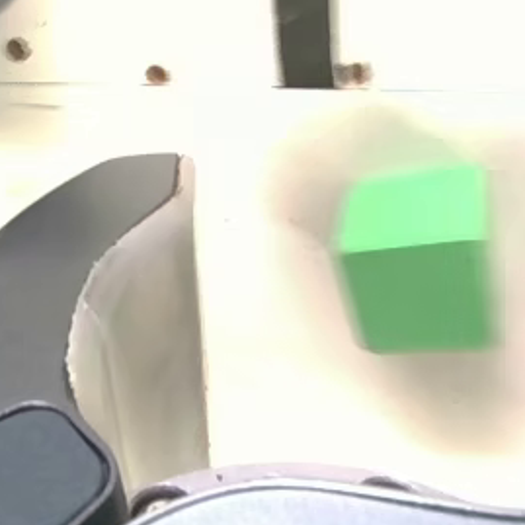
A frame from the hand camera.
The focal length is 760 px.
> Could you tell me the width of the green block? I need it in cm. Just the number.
4.0
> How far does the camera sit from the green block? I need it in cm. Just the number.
21.7
